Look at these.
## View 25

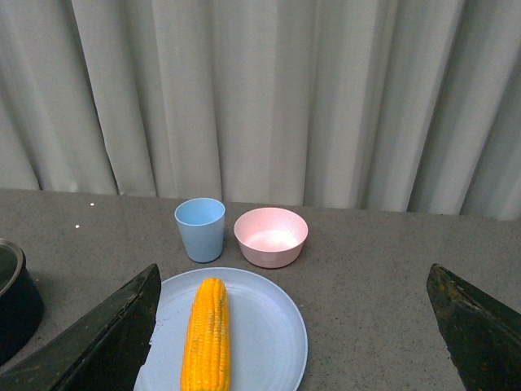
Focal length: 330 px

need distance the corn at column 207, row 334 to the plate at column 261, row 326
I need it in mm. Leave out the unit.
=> 90
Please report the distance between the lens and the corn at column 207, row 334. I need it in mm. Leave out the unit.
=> 334
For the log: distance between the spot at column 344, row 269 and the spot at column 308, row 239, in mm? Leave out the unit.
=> 89
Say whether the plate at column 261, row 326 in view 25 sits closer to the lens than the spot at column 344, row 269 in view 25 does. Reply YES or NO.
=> YES.
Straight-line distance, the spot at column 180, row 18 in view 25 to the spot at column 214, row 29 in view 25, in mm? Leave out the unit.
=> 54
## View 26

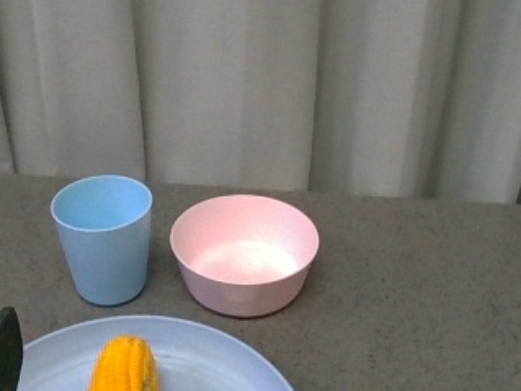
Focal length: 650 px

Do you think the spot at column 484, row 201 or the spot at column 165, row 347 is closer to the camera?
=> spot at column 165, row 347
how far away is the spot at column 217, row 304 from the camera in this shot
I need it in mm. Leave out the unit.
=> 498
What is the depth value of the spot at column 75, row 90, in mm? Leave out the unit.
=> 614
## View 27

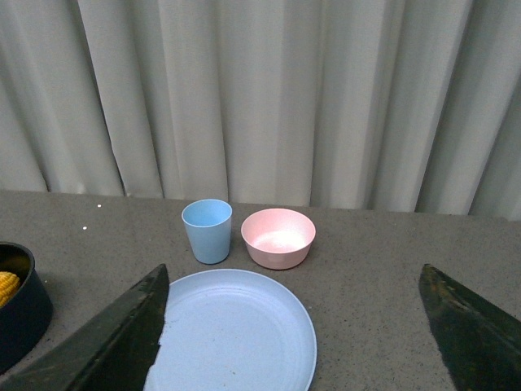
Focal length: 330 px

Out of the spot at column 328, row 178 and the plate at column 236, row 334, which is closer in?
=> plate at column 236, row 334
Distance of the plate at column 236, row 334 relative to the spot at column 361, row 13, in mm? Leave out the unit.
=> 492
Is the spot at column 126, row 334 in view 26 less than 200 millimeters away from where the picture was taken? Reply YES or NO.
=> NO.
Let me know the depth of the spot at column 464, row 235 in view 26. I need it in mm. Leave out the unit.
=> 616
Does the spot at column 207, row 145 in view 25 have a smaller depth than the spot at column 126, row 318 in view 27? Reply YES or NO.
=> NO.
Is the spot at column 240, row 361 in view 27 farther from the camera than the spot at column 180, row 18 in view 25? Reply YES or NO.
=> NO.
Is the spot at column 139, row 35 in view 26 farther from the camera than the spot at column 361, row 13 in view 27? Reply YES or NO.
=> YES.
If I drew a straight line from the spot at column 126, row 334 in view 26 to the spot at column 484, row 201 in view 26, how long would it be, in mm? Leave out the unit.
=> 401
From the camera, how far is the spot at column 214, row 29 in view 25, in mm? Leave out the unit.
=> 524
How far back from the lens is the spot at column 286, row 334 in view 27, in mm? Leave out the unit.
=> 391
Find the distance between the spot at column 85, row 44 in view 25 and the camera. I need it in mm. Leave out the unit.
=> 512
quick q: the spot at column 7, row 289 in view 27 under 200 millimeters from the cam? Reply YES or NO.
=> NO.
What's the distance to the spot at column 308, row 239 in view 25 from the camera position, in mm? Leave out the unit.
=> 569
